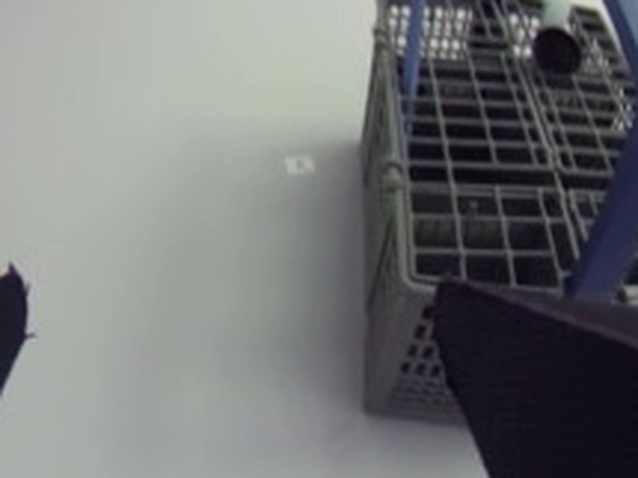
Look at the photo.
| depth difference (the spot at pixel (188, 429) farther than the spot at pixel (529, 357)) | 9.3 inches |
| estimated 3D distance, the spot at pixel (111, 384) to the spot at pixel (43, 129) | 8.4 inches |
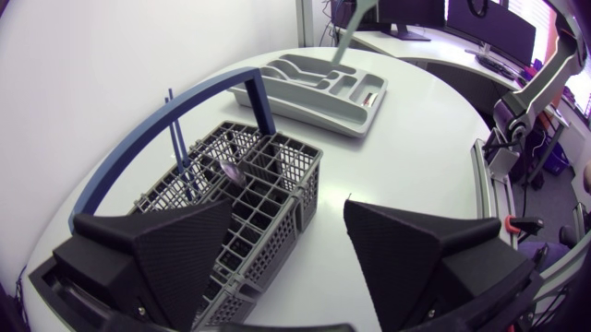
| depth difference (the spot at pixel (317, 53) farther than the spot at pixel (259, 230)) | 25.1 inches |
| estimated 3D distance, the spot at pixel (161, 98) to the spot at pixel (259, 230) | 25.5 inches |
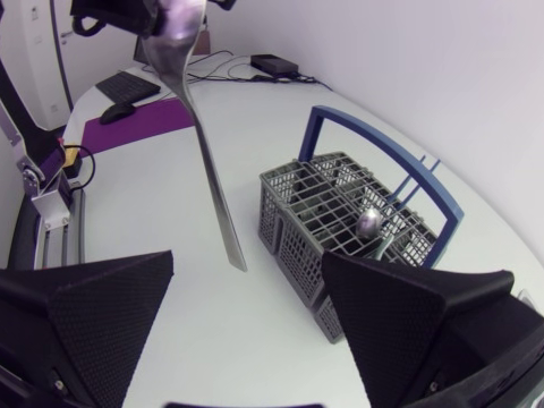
| depth difference (the spot at pixel (286, 107) farther than the spot at pixel (427, 163)) | 6.1 inches |
| estimated 3D distance, the basket near (334, 228) to the spot at pixel (323, 305) | 3.6 inches |
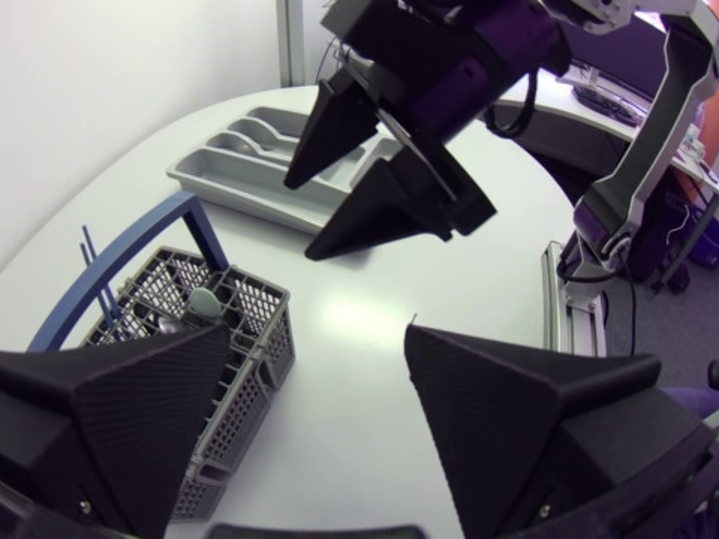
| depth difference (the spot at pixel (220, 24) farther than the spot at pixel (318, 171)) | 20.7 inches |
| estimated 3D distance, the spot at pixel (508, 295) to the spot at pixel (199, 292) | 15.0 inches |
